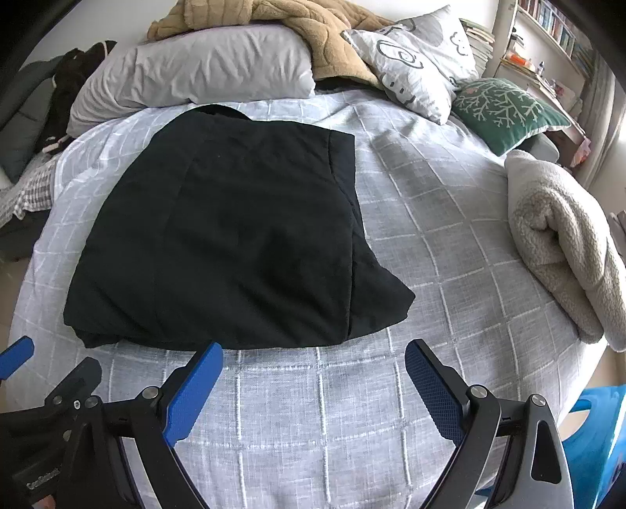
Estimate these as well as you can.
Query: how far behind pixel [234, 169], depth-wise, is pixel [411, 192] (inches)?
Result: 4.7
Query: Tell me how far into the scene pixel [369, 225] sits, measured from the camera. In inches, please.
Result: 11.2
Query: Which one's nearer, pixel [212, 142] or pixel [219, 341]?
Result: pixel [219, 341]
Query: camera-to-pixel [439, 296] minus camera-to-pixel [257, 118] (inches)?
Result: -6.9
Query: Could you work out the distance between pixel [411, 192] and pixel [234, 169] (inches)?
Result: 9.5
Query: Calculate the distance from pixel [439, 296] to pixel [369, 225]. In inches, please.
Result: 4.6
